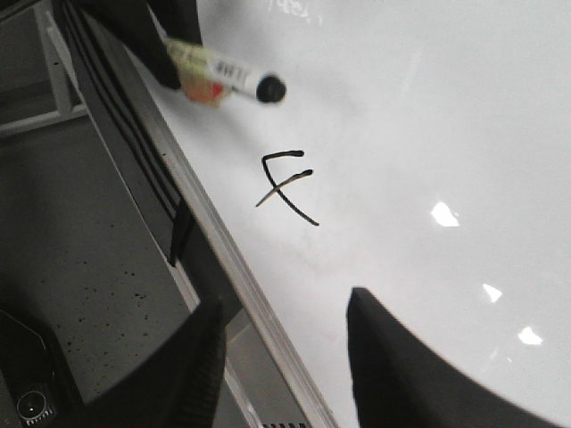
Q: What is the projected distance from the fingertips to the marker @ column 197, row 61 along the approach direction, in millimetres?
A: 133 millimetres forward.
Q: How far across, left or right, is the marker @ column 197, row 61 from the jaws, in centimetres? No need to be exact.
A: It's 4 centimetres to the left.
